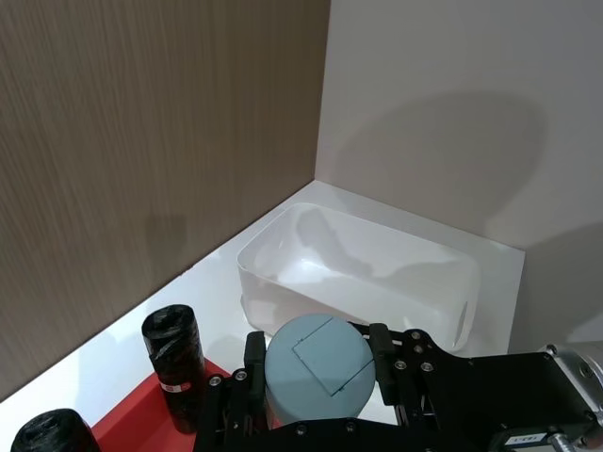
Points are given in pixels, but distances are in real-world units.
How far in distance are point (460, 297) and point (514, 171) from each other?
30.6 centimetres

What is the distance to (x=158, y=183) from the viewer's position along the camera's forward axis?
1.716 ft

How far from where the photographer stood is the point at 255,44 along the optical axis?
1.941ft

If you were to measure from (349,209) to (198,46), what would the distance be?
47.0cm

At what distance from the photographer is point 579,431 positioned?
19.9 centimetres

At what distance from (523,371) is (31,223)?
0.464 m

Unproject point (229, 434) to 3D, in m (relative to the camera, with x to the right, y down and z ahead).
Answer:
(-0.028, 0.081, 0.139)

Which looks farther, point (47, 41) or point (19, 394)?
point (19, 394)

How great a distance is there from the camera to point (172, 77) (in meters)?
0.480

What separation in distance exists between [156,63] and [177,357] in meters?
0.345

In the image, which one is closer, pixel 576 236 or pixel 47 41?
pixel 47 41

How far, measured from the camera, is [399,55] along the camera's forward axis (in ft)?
2.325

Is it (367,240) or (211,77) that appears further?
(367,240)

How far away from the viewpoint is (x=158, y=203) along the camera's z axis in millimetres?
537

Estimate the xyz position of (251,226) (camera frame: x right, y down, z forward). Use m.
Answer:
(-0.108, 0.013, 0.768)

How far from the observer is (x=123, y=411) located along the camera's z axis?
36.1cm

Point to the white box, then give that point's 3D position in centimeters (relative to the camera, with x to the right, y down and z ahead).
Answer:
[376,263], at (12.0, 7.1, 61.1)

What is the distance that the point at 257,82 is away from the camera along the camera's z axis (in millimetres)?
629
